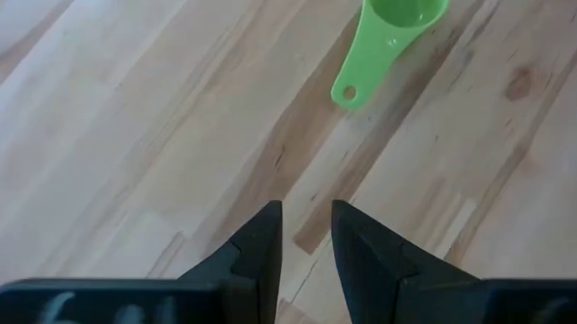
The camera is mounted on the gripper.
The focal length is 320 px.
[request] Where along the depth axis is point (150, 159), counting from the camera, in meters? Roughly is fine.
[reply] approximately 0.27m
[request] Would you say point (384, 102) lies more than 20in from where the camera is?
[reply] no
